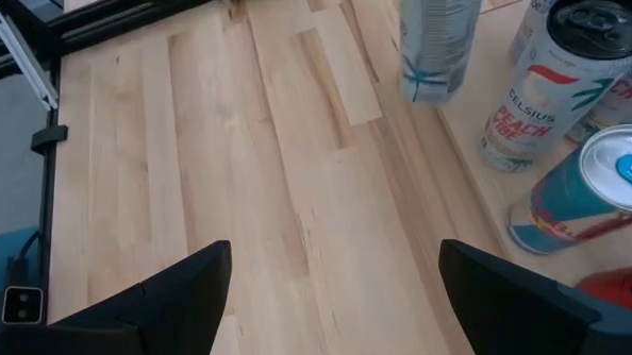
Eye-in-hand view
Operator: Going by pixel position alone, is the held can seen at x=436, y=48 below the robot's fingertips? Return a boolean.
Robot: false
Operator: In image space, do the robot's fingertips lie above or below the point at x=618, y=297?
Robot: above
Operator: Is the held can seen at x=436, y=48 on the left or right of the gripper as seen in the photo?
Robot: right
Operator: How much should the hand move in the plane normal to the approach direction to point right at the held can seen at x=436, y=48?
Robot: right: 9.1 cm and up: 6.7 cm
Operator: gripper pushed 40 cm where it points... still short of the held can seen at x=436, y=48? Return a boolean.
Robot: false
